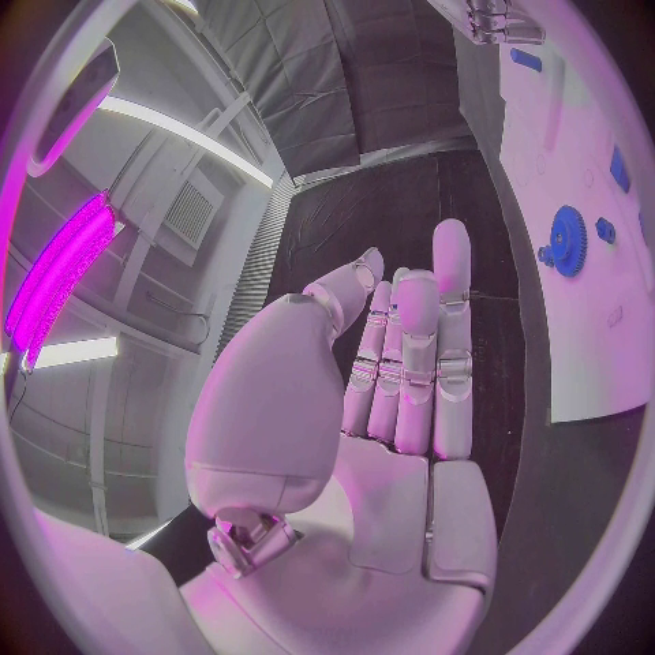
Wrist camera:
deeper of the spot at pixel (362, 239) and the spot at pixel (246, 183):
the spot at pixel (246, 183)
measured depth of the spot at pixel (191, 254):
142.0 cm
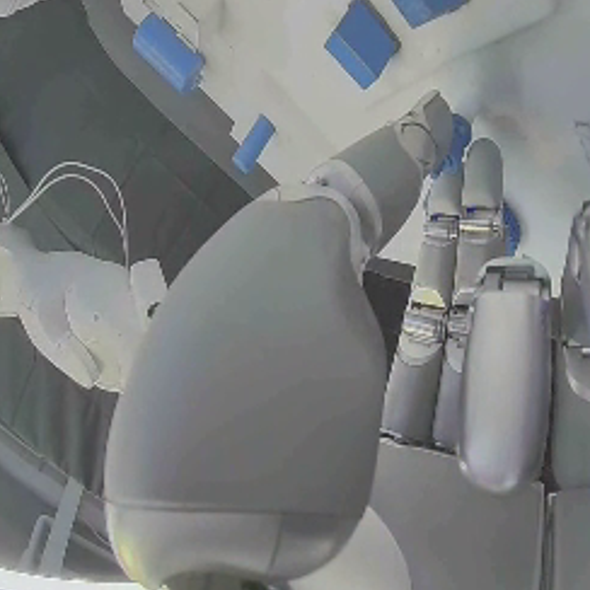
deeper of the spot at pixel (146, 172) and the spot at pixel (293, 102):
the spot at pixel (146, 172)
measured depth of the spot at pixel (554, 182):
10.2 cm
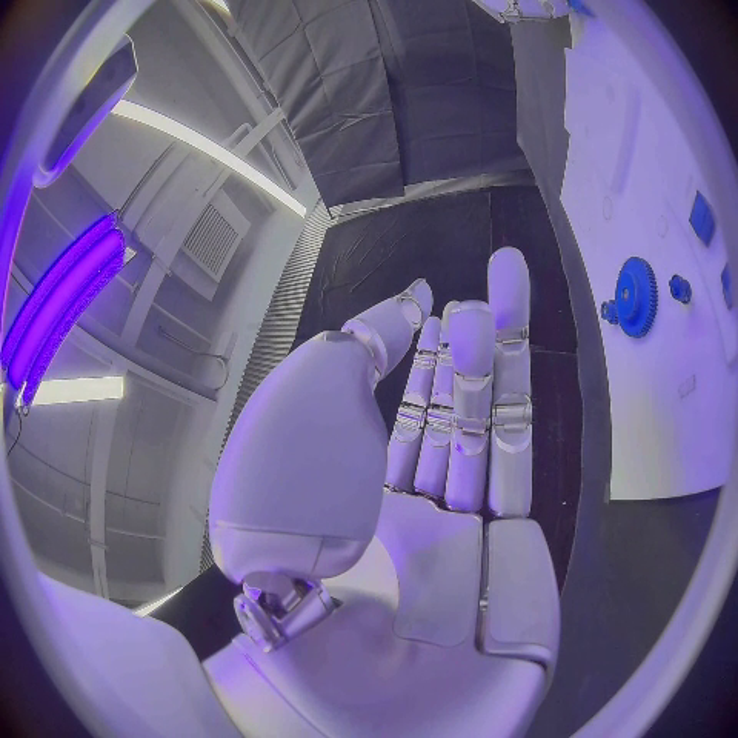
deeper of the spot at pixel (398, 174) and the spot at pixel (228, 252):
the spot at pixel (228, 252)
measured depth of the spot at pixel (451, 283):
81.4 cm
